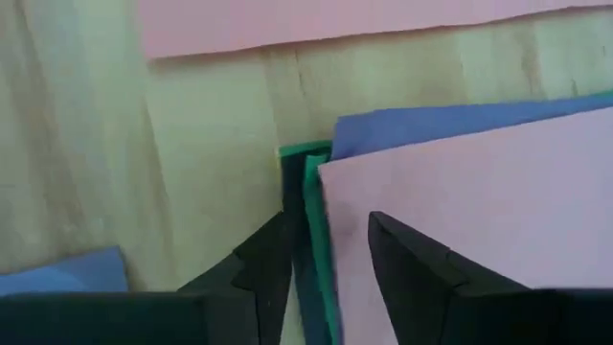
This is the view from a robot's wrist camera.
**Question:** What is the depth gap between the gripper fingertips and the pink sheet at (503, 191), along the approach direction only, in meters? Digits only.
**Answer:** 0.033

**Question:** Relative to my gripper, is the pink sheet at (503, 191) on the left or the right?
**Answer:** right

